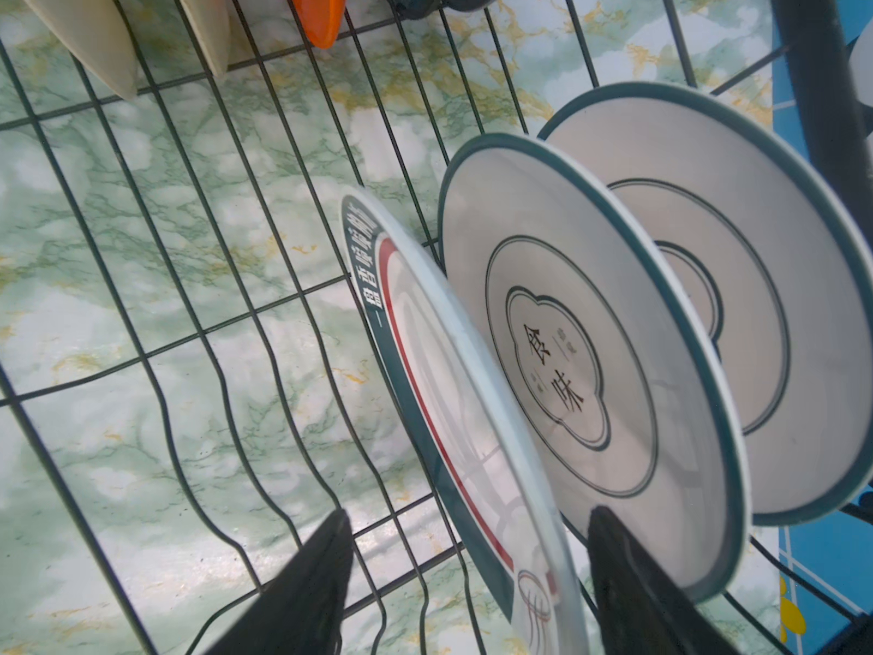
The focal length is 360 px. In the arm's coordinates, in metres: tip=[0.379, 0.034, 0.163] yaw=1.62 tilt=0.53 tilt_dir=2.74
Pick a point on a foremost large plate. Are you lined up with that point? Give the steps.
Foremost large plate: at (758, 237)
Spot straight below the gripper: (410, 413)
Offset right in the image ≈ 0.083 m
Offset up in the image ≈ 0.073 m
Image right, in the arm's axes = (cos(yaw), sin(yaw)) = (cos(1.62), sin(1.62)) = (-0.049, 0.999)
Image up, in the arm's axes = (-sin(yaw), cos(yaw)) = (-0.999, -0.049)
Move = offset right × image right + offset up × image up = 0.083 × (-0.049, 0.999) + 0.073 × (-0.999, -0.049) = (-0.077, 0.079) m
Target = tip + move = (0.379, 0.034) + (-0.077, 0.079) = (0.302, 0.113) m
Distance to move = √((-0.077)² + 0.079²) = 0.110 m
Lined up (within 0.02 m)? 0.110 ≥ 0.02, so no
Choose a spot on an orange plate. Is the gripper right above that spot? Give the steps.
Orange plate: at (321, 33)
Spot straight below the gripper: (410, 413)
Offset right in the image ≈ -0.048 m
Offset up in the image ≈ 0.183 m
Image right, in the arm's axes = (cos(yaw), sin(yaw)) = (cos(1.62), sin(1.62)) = (-0.049, 0.999)
Image up, in the arm's axes = (-sin(yaw), cos(yaw)) = (-0.999, -0.049)
Move = offset right × image right + offset up × image up = -0.048 × (-0.049, 0.999) + 0.183 × (-0.999, -0.049) = (-0.180, -0.057) m
Target = tip + move = (0.379, 0.034) + (-0.180, -0.057) = (0.199, -0.023) m
Distance to move = √((-0.180)² + (-0.057)²) = 0.189 m
Lined up (within 0.02 m)? 0.189 ≥ 0.02, so no
